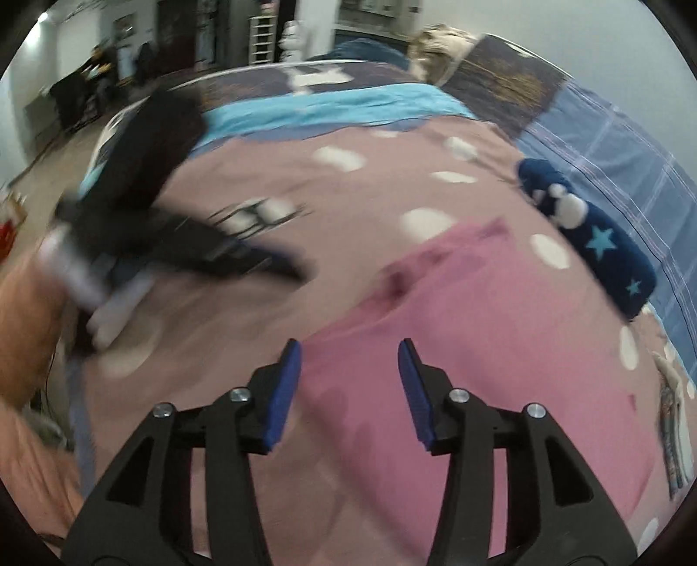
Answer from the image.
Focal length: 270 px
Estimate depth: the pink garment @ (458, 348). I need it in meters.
Somewhere near 0.182 meters.
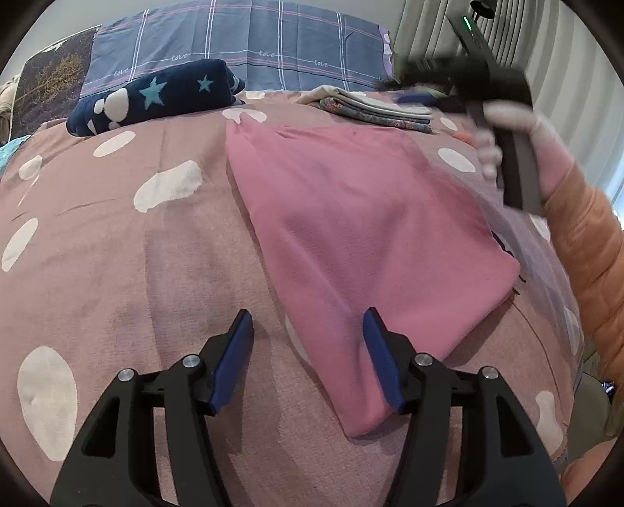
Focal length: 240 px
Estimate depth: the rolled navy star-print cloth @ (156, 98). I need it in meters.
Somewhere near 0.261 meters.
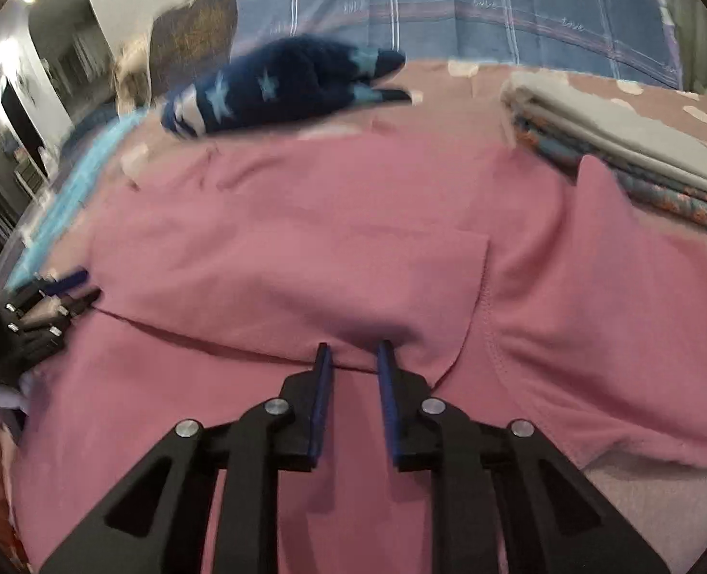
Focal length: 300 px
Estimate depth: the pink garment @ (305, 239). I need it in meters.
Somewhere near 0.152 meters.
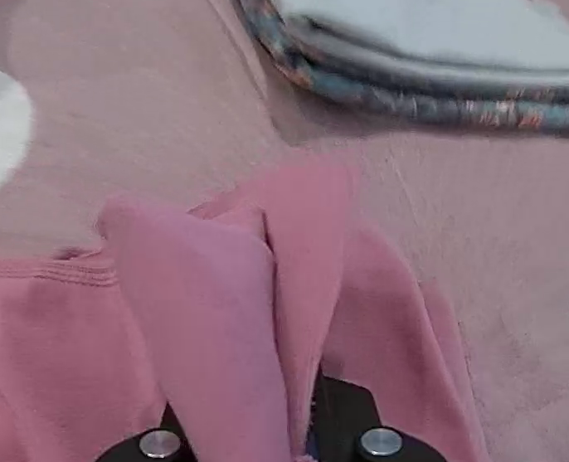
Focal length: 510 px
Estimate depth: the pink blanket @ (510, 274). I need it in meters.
Somewhere near 0.217 meters.
